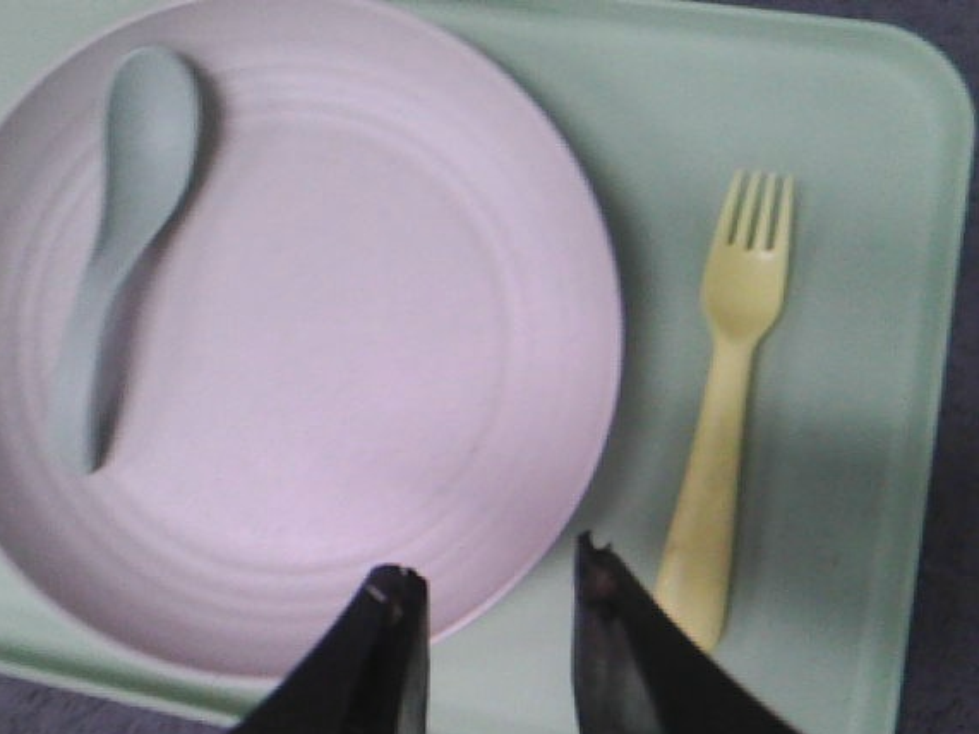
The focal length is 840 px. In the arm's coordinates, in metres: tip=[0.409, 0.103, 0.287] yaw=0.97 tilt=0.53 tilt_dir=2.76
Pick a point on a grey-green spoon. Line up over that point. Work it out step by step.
Grey-green spoon: pixel (119, 225)
Spot straight below the gripper: (562, 563)
Offset right in the picture ≈ -0.145 m
Offset up in the picture ≈ 0.115 m
Picture right, in the arm's axes = (cos(yaw), sin(yaw)) = (cos(0.97), sin(0.97)) = (0.565, 0.825)
Picture up, in the arm's axes = (-sin(yaw), cos(yaw)) = (-0.825, 0.565)
Move = offset right * picture right + offset up * picture up = -0.145 * (0.565, 0.825) + 0.115 * (-0.825, 0.565) = (-0.177, -0.055) m
New position = tip + move = (0.409, 0.103) + (-0.177, -0.055) = (0.232, 0.048) m
Distance to move = sqrt((-0.177)^2 + (-0.055)^2) = 0.185 m
Lined up already (within 0.02 m)? 0.185 >= 0.02, so no
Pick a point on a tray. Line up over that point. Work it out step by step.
Tray: pixel (830, 206)
Spot straight below the gripper: (562, 563)
Offset right in the picture ≈ 0.090 m
Offset up in the picture ≈ 0.114 m
Picture right, in the arm's axes = (cos(yaw), sin(yaw)) = (cos(0.97), sin(0.97)) = (0.565, 0.825)
Picture up, in the arm's axes = (-sin(yaw), cos(yaw)) = (-0.825, 0.565)
Move = offset right * picture right + offset up * picture up = 0.090 * (0.565, 0.825) + 0.114 * (-0.825, 0.565) = (-0.043, 0.139) m
New position = tip + move = (0.409, 0.103) + (-0.043, 0.139) = (0.366, 0.242) m
Distance to move = sqrt((-0.043)^2 + 0.139^2) = 0.145 m
Lined up already (within 0.02 m)? 0.145 >= 0.02, so no
